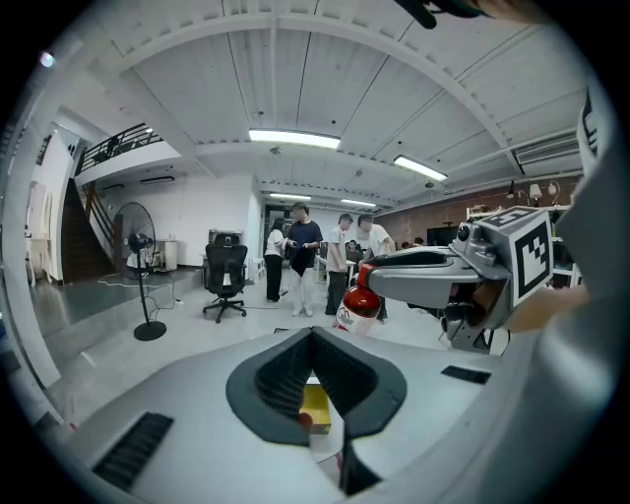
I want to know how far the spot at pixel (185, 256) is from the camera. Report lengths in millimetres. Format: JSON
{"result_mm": 3222}
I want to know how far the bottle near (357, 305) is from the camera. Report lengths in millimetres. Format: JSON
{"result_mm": 156}
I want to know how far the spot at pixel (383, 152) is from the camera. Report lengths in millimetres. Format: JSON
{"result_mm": 2339}
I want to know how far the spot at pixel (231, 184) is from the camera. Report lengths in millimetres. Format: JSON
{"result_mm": 3386}
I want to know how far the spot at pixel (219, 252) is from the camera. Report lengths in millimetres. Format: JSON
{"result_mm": 1635}
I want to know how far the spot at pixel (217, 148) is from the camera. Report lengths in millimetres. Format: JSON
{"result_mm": 2116}
